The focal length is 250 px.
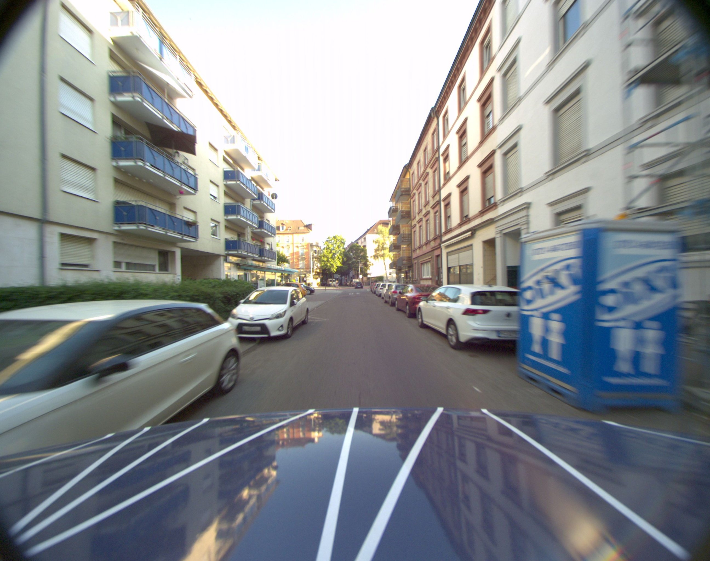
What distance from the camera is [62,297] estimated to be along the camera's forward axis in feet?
22.4

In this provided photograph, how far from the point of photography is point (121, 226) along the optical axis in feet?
35.9

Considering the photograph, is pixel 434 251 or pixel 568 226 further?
pixel 434 251

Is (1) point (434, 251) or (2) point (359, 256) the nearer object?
(1) point (434, 251)

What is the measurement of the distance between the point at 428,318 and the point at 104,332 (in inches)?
260

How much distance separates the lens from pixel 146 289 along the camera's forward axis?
7.46 metres

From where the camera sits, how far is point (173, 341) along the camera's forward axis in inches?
134

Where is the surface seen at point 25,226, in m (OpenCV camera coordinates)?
(-10.52, -1.81, 7.94)

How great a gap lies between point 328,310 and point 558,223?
461 inches

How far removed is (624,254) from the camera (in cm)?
277

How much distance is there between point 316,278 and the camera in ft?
240

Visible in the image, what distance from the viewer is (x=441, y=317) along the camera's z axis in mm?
6214

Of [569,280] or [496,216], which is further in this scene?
[496,216]

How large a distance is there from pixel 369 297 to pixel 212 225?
49.4ft

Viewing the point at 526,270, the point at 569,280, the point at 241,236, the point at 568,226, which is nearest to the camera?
the point at 569,280

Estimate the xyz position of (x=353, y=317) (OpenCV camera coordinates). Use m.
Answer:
(-0.13, 1.60, 11.61)

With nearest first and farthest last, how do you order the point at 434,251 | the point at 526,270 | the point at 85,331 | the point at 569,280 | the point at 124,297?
the point at 85,331 < the point at 569,280 < the point at 526,270 < the point at 124,297 < the point at 434,251

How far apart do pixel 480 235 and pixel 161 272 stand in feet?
57.1

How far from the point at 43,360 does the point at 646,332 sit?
6480 millimetres

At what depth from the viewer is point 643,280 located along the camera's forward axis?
2776mm

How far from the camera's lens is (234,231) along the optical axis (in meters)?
21.9

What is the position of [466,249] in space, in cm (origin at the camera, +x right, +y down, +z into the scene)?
(646, -196, 1464)

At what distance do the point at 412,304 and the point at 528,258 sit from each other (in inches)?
246
